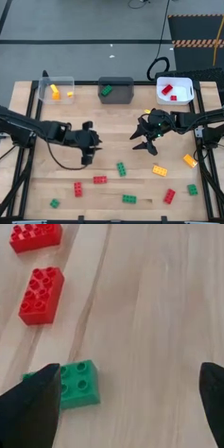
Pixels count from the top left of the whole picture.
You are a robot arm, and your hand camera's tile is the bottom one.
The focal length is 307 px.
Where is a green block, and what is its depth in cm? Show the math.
Position in the image: (75, 383)
Edges: (75, 362), (80, 406)
Span in pixels = sqrt((80 - 75)**2 + (406 - 362)**2) = 44 px
Physical span ~ 3.6 cm
Depth = focal length * physical span / span in pixels = 307 * 3.6 / 44 = 25.1 cm
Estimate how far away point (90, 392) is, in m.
0.237
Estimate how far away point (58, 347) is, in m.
0.295
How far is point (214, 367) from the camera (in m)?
0.100
